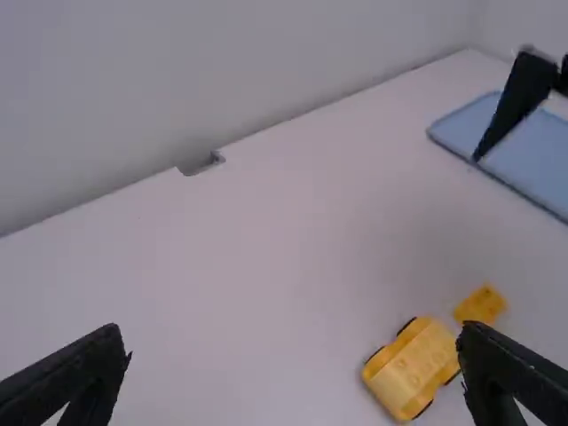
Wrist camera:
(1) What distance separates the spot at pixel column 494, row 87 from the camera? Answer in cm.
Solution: Around 75.7 cm.
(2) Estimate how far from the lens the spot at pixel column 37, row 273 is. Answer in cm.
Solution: I'd say 36.5 cm.
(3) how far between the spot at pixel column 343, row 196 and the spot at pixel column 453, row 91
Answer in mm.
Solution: They're about 431 mm apart.
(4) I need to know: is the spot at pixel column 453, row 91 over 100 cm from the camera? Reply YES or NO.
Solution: NO
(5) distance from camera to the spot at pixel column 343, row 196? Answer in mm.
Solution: That's 487 mm.
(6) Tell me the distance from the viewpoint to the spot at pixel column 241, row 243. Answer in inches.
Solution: Roughly 16.4 in from the viewpoint.
